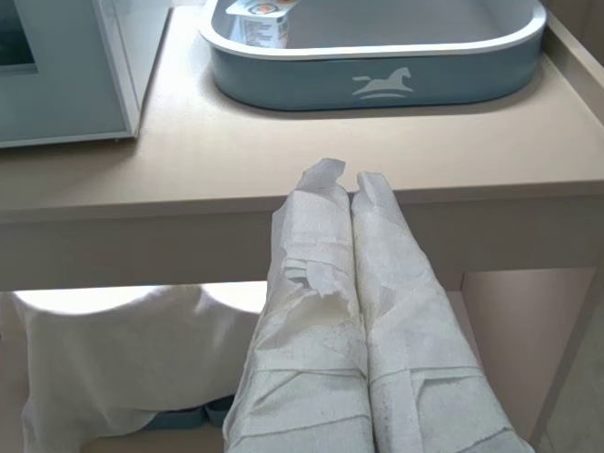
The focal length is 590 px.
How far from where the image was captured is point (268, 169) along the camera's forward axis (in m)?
0.49

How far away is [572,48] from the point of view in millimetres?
565

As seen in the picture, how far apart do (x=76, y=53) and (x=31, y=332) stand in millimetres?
422

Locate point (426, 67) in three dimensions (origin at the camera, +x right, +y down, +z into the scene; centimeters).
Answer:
(11.1, -14.3, 53.6)

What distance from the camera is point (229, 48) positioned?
1.803ft

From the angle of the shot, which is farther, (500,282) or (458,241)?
(500,282)

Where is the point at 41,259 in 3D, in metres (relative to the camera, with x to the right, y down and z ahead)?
(-0.226, 0.029, 0.503)

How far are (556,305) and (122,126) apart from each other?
47.1 centimetres

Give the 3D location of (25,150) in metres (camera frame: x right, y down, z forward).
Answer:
(-0.249, -0.068, 0.526)

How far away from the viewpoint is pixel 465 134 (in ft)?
1.70

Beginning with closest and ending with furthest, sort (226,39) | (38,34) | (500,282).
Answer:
(38,34), (226,39), (500,282)

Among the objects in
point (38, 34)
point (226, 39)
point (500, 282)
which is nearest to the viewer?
point (38, 34)

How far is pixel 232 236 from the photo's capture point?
1.605 feet

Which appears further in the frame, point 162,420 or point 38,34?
point 162,420

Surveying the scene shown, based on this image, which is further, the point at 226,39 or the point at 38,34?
the point at 226,39

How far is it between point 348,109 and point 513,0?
24.9 centimetres

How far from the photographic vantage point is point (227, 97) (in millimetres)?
588

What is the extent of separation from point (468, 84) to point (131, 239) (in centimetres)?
33.3

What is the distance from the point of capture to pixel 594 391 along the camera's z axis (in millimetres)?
1319

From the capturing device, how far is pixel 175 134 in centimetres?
53.6

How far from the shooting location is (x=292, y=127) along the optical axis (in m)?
0.54

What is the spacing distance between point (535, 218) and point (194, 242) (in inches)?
11.13

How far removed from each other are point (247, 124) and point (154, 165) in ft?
0.32
